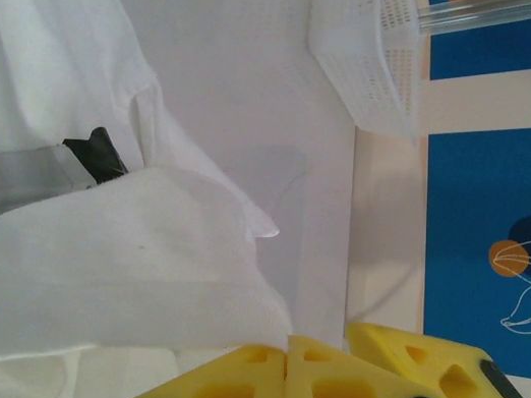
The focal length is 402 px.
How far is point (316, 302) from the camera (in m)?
0.571
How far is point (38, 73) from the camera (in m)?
0.176
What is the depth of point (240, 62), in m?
0.379
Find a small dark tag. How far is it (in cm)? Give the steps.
Pixel: (96, 155)
Edges: (81, 163), (113, 147)
Size in the image = √((113 − 81)² + (163 − 147)²) = 36 px
Real size ≈ 1.7 cm
Depth = focal length × real size / size in the image = 402 × 1.7 / 36 = 19.0 cm
